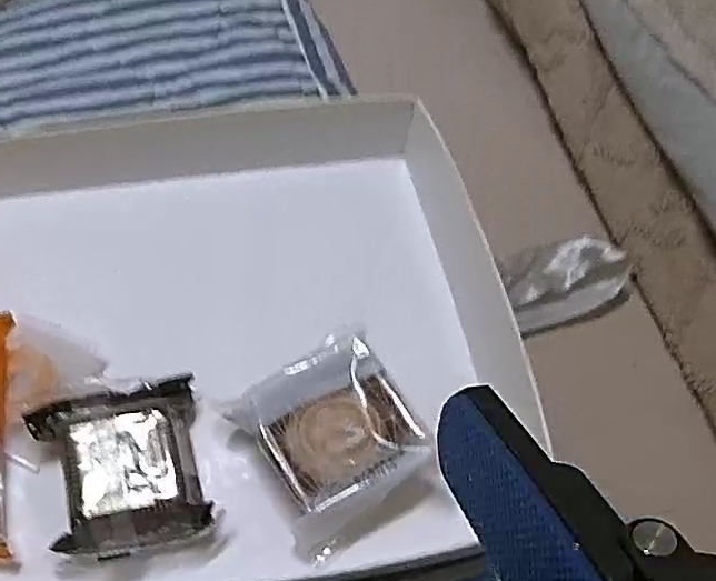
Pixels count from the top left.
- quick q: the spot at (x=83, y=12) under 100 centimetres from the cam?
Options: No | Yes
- Yes
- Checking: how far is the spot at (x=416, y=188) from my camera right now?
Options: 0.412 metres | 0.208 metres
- 0.412 metres
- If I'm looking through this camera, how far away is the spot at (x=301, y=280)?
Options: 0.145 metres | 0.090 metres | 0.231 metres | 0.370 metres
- 0.370 metres
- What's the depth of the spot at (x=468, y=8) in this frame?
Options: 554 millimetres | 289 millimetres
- 554 millimetres
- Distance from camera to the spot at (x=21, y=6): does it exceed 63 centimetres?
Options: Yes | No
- No
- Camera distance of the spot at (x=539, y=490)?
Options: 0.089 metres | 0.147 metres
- 0.089 metres
